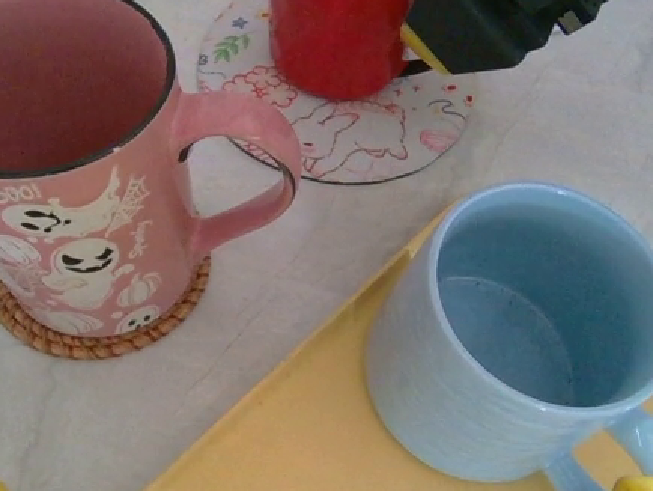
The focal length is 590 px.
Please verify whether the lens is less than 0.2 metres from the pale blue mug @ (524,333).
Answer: no
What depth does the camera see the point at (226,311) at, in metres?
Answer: 0.281
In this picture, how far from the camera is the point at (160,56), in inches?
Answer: 7.6
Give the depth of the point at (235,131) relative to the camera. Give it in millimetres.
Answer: 188
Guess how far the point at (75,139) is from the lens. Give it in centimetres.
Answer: 24.8
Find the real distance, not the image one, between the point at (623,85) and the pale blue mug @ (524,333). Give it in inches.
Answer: 8.5
